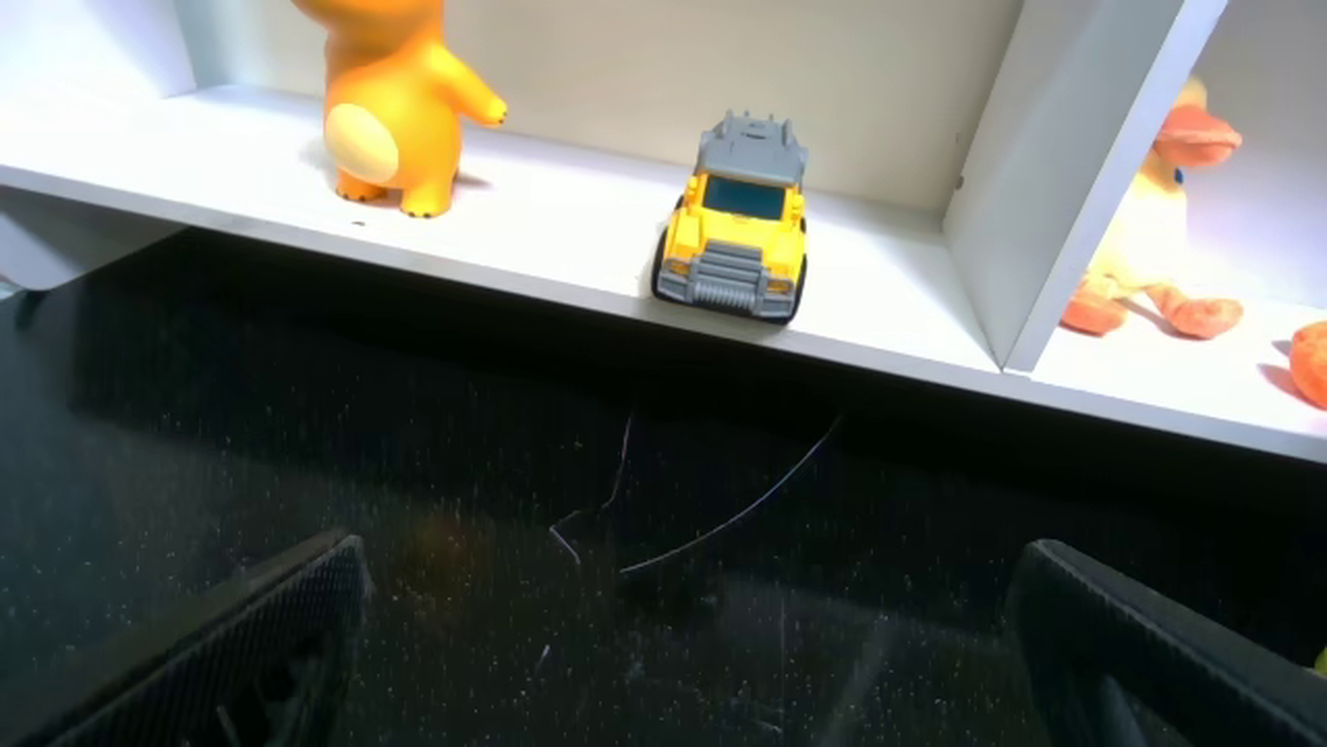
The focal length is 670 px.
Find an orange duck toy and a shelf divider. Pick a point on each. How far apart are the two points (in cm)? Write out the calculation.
Orange duck toy: at (394, 102), depth ≈ 30.7 cm
Shelf divider: at (1079, 164), depth ≈ 25.6 cm
Difference in the image plane ≈ 28.5 cm
Depth difference = 30.7 − 25.6 = 5.1 cm
Distance = √(difference in the image plane² + depth difference²) = √(28.5² + 5.1²) = 29.0 cm
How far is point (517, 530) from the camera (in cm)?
30.4
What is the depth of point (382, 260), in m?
0.321
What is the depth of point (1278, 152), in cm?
35.8
